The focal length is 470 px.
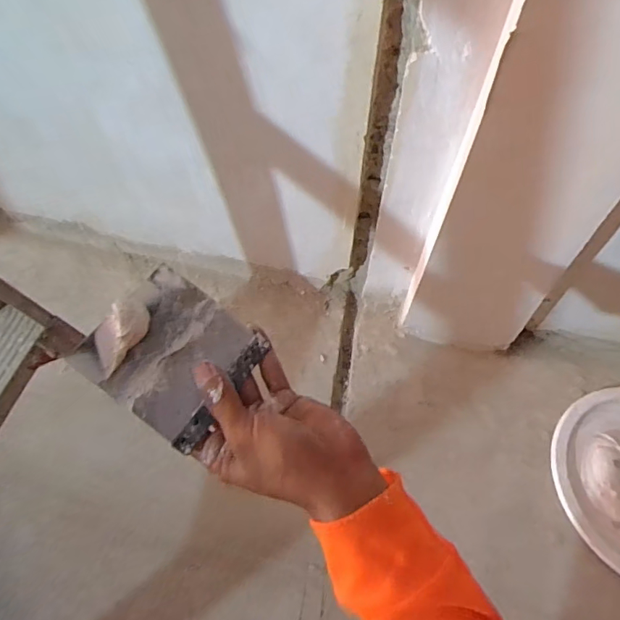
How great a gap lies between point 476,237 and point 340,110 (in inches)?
9.36

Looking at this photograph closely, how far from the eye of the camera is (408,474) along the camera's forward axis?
2.428 ft

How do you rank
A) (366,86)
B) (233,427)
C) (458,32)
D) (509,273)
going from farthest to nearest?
1. (509,273)
2. (366,86)
3. (458,32)
4. (233,427)

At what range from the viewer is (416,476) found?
29.19 inches

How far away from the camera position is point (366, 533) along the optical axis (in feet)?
0.953

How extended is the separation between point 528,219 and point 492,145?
13.0 centimetres

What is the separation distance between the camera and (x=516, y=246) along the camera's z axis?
61.2 cm

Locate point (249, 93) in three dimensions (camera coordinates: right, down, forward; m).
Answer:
(-0.075, -0.267, 0.576)

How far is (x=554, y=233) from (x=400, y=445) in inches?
15.43

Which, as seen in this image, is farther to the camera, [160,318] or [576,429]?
[576,429]

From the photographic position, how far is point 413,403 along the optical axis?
0.779 m

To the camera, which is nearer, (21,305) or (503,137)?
(503,137)

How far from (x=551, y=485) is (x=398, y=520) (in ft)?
1.721

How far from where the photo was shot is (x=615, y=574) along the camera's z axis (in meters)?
0.640

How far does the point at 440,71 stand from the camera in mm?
483

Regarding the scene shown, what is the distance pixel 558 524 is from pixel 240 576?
0.468m

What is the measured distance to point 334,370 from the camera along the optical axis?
0.813 meters

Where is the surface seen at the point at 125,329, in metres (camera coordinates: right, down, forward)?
(-0.126, 0.014, 0.319)

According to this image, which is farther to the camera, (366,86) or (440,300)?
(440,300)

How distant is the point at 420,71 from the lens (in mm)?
488

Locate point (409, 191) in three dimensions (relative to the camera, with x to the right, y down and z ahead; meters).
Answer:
(0.134, -0.159, 0.629)

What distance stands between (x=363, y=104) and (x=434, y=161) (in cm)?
11.1

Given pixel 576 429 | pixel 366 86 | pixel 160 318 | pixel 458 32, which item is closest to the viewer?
pixel 160 318
